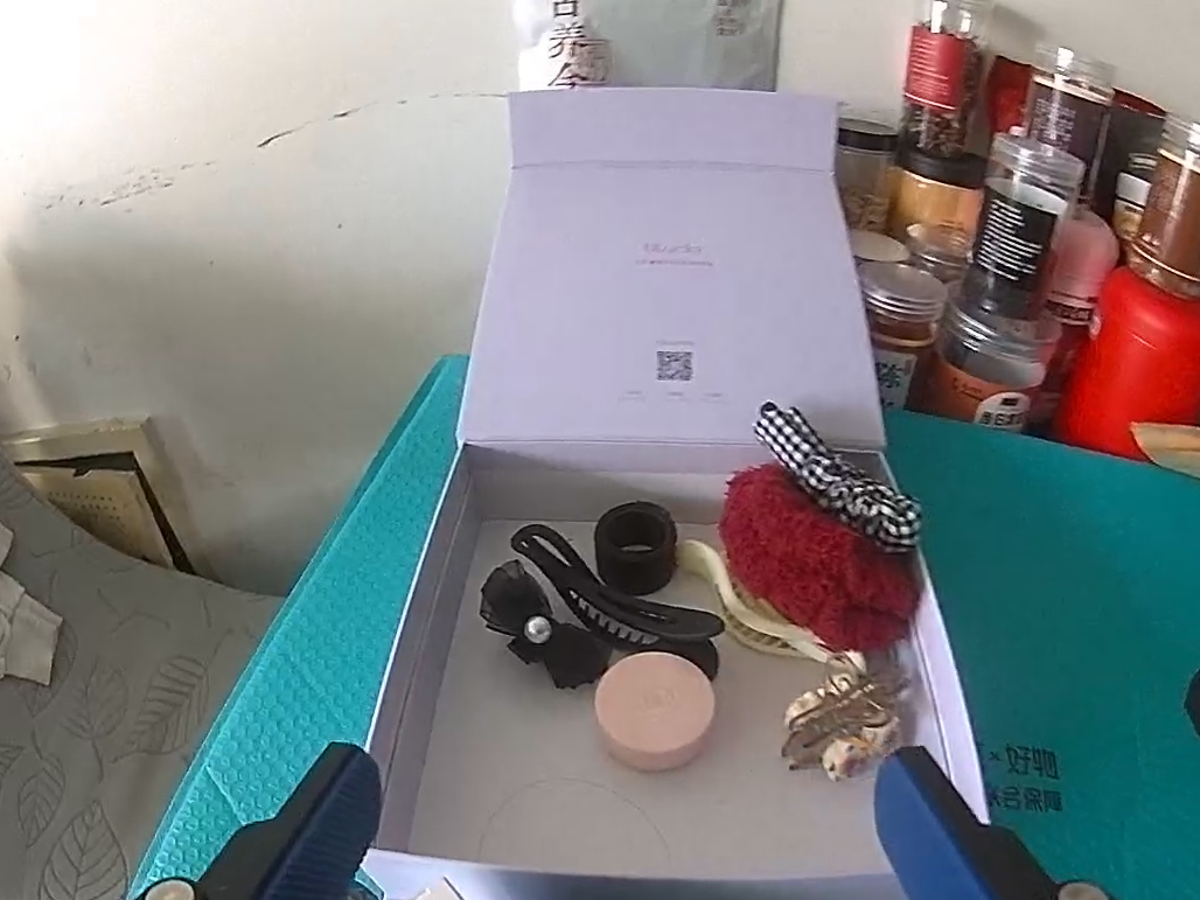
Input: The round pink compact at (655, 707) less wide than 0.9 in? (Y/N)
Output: N
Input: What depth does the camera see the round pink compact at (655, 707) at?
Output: 0.298 m
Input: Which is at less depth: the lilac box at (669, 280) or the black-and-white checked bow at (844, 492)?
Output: the black-and-white checked bow
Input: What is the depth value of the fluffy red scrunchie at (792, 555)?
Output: 0.307 m
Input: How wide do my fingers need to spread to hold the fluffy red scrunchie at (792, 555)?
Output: 0.049 m
